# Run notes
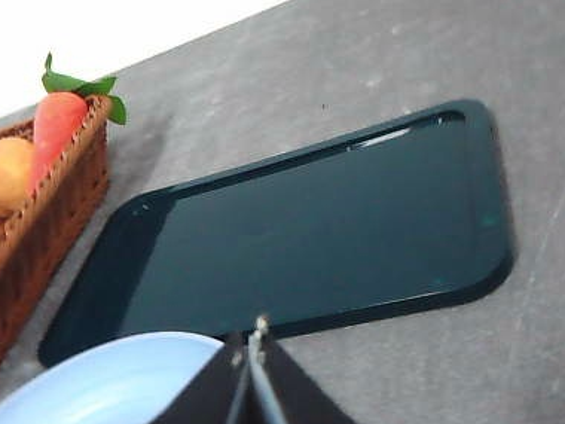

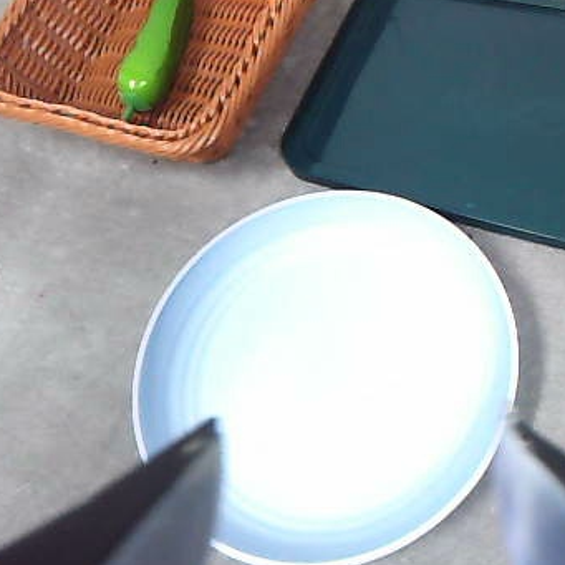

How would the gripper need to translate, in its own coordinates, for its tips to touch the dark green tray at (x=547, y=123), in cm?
10.4 centimetres to the right; 0.9 centimetres up; 32.1 centimetres forward
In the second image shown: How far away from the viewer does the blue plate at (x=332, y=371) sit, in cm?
39.0 centimetres
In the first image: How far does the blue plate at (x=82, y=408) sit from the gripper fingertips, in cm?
23.3 centimetres
